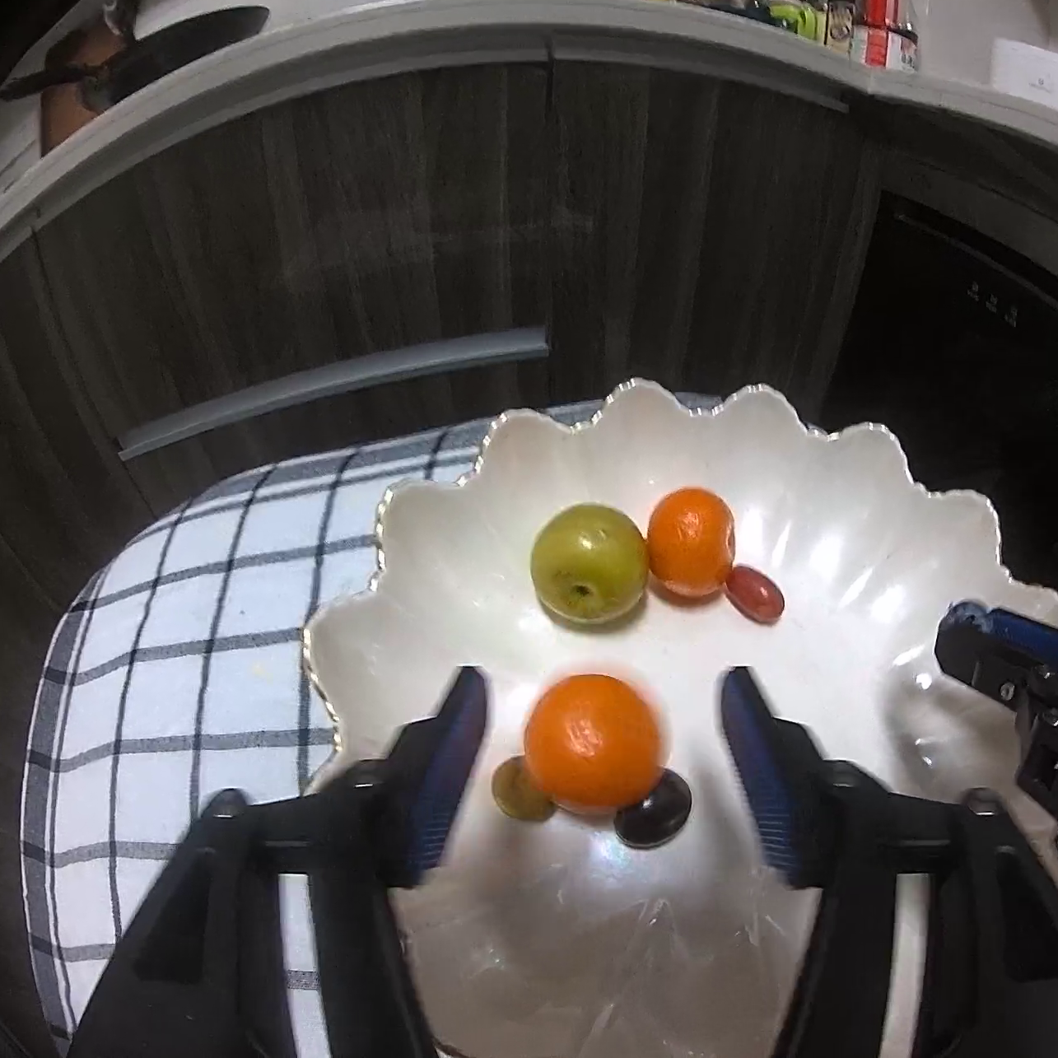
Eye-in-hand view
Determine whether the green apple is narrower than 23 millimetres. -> no
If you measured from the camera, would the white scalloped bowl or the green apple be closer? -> the white scalloped bowl
